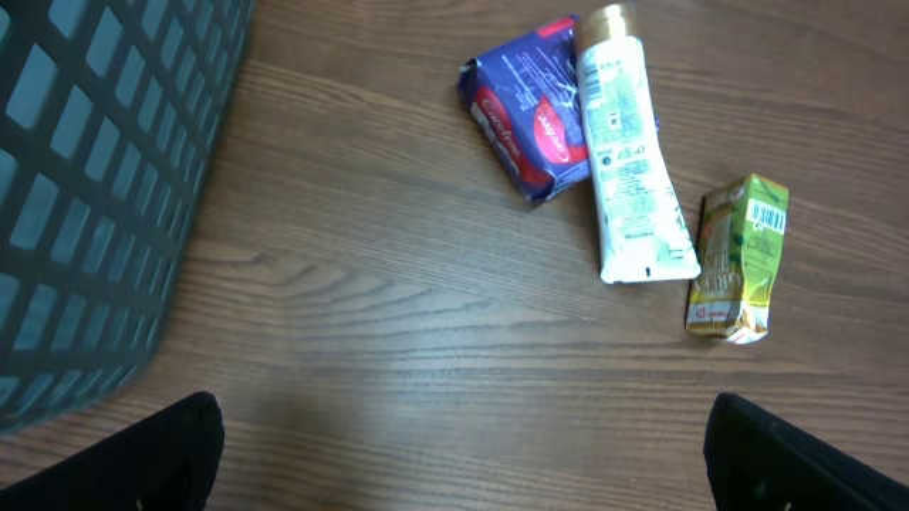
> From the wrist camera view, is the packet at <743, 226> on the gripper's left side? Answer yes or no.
no
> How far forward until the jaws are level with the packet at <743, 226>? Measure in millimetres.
About 273 mm, forward only.
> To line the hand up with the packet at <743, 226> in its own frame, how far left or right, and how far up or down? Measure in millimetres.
Move the gripper 231 mm to the right and 69 mm down.
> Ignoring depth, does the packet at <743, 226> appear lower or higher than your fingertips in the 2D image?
In the 2D image, the packet at <743, 226> appears higher than the fingertips.
